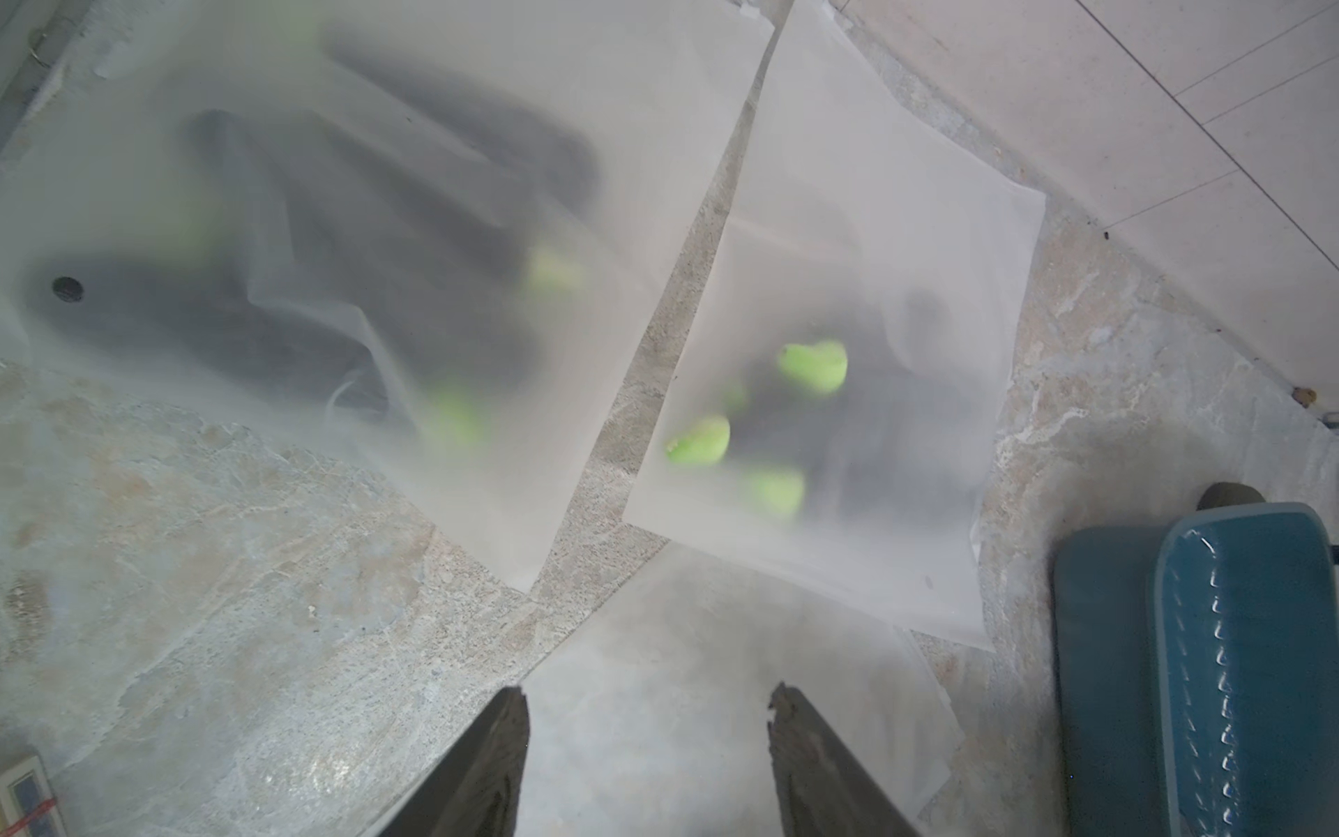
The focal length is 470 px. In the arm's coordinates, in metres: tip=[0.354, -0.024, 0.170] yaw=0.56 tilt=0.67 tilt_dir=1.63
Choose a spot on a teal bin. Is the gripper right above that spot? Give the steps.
Teal bin: at (1141, 632)
Where the gripper would land: (545, 577)
Offset right in the picture: about 0.399 m
Offset up in the picture: about -0.053 m
Picture right, in the arm's axes = (cos(yaw), sin(yaw)) = (cos(0.56), sin(0.56)) = (0.847, 0.531)
Picture up, in the arm's axes = (-sin(yaw), cos(yaw)) = (-0.531, 0.847)
Move = offset right * picture right + offset up * picture up = 0.399 * (0.847, 0.531) + (-0.053) * (-0.531, 0.847) = (0.366, 0.167) m
Target = tip + move = (0.354, -0.024) + (0.366, 0.167) = (0.720, 0.143) m
Distance to move = sqrt(0.366^2 + 0.167^2) = 0.402 m
Lined up (within 0.02 m)? 0.402 >= 0.02, so no
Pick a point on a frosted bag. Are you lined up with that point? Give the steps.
Frosted bag: at (755, 480)
Where the gripper would land: (545, 577)
Offset right in the picture: about 0.120 m
Offset up in the picture: about 0.045 m
Picture right, in the arm's axes = (cos(yaw), sin(yaw)) = (cos(0.56), sin(0.56)) = (0.847, 0.531)
Picture up, in the arm's axes = (-sin(yaw), cos(yaw)) = (-0.531, 0.847)
Move = offset right * picture right + offset up * picture up = 0.120 * (0.847, 0.531) + 0.045 * (-0.531, 0.847) = (0.078, 0.102) m
Target = tip + move = (0.354, -0.024) + (0.078, 0.102) = (0.432, 0.078) m
Distance to move = sqrt(0.078^2 + 0.102^2) = 0.128 m
Lined up (within 0.02 m)? 0.128 >= 0.02, so no
